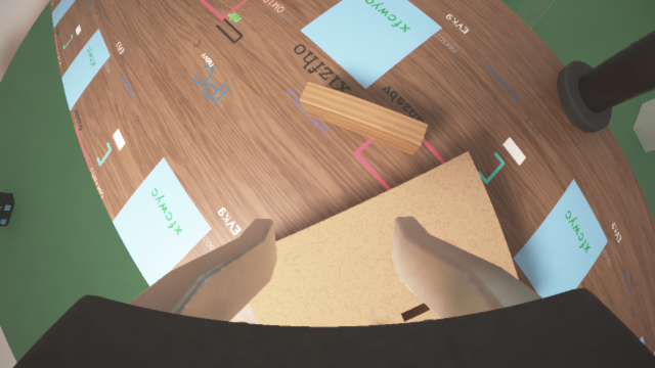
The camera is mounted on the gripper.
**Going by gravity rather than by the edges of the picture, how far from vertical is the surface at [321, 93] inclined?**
90°.

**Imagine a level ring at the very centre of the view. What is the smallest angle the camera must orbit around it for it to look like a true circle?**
8°.

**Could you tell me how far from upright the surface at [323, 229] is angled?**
90°.

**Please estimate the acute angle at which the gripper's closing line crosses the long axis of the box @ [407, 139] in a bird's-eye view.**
23°.

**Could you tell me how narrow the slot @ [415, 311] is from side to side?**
0.3 in.

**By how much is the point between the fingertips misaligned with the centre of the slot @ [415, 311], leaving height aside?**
3.5 in.

